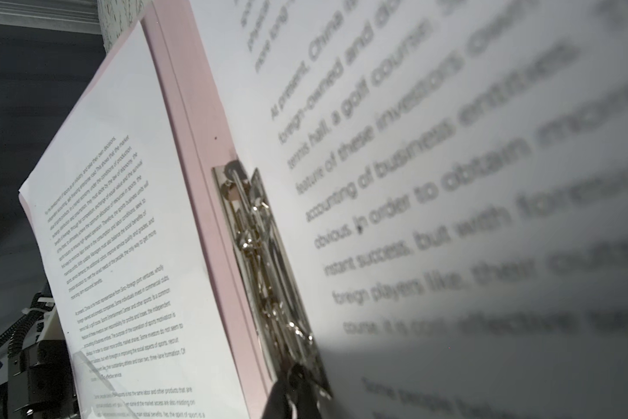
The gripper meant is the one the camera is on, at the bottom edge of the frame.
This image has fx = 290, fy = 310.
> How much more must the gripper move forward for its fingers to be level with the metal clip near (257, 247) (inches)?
about 1.2 inches
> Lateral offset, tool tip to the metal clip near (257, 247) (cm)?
left 1.2 centimetres
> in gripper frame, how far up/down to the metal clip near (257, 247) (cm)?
up 3.5 centimetres
